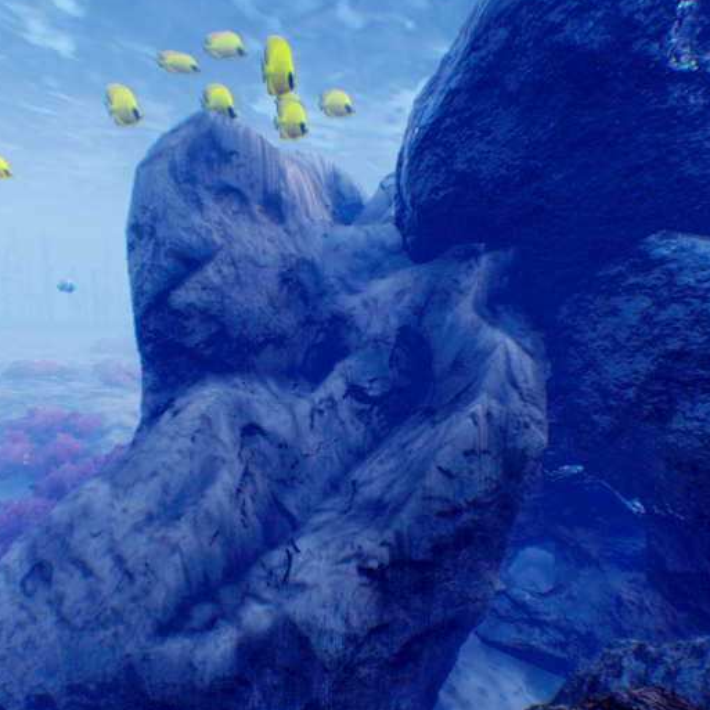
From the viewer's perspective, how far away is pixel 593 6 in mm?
4511

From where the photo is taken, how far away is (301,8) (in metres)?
14.3

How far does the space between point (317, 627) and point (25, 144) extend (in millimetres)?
35863

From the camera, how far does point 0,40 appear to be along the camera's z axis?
16327 mm

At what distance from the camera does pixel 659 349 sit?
4.54m

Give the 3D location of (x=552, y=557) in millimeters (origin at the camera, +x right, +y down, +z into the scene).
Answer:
(3644, 3776, 8298)

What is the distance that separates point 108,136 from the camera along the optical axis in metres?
26.1

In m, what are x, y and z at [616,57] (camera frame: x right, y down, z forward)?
(2.45, -2.79, 4.58)

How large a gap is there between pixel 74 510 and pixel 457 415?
15.2 ft

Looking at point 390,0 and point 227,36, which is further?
point 390,0

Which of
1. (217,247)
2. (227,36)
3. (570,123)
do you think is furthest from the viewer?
(227,36)

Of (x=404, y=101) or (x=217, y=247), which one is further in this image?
(x=404, y=101)

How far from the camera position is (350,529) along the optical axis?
15.0ft

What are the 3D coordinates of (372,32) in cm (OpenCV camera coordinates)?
(52, -1064, 1550)

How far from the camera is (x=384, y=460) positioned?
5.33 metres

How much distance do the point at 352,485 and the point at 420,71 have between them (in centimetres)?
1776

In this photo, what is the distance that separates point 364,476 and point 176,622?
8.36ft

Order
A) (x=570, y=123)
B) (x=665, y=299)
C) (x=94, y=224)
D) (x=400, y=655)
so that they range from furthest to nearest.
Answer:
(x=94, y=224)
(x=570, y=123)
(x=665, y=299)
(x=400, y=655)

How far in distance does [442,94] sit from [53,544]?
698 cm

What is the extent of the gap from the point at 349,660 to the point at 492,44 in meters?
6.41

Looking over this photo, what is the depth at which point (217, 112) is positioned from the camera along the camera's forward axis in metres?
6.11

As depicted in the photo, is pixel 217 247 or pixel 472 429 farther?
pixel 217 247

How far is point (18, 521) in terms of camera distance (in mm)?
7937
